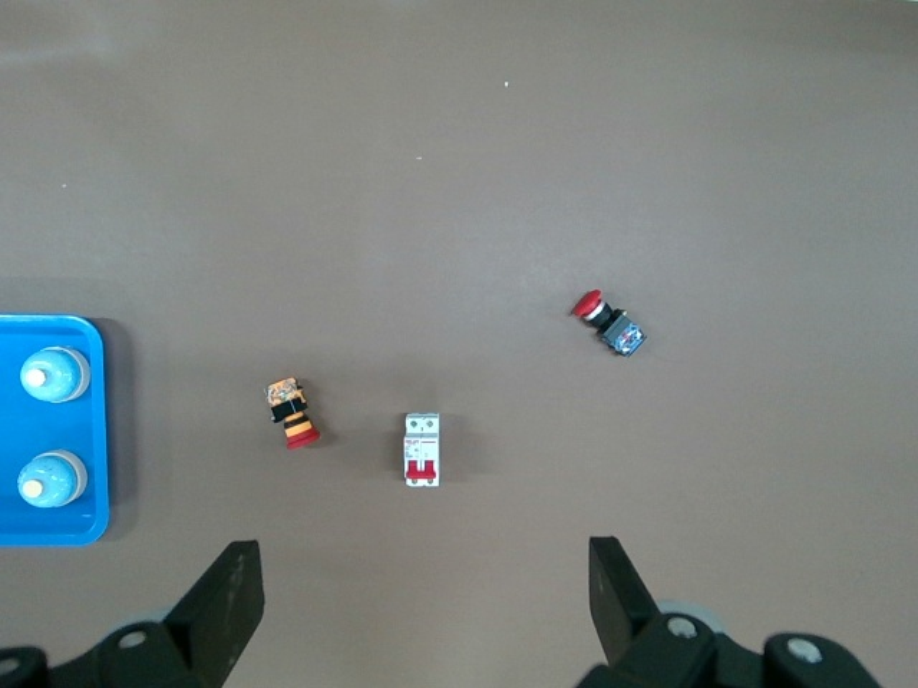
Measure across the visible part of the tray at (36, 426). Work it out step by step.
Physical span ≈ 26.0 cm
Edges: (54, 316), (54, 545)
Span in the image = 545 - 316 = 229 px
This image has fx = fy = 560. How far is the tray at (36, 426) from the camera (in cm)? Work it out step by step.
Distance = focal length * physical span / span in the image = 560 * 26.0 / 229 = 63.6 cm
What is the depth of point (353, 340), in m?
0.64
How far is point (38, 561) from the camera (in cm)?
65.9
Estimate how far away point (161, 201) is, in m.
0.63
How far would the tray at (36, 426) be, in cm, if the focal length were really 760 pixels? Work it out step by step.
Distance = focal length * physical span / span in the image = 760 * 26.0 / 229 = 86.3 cm
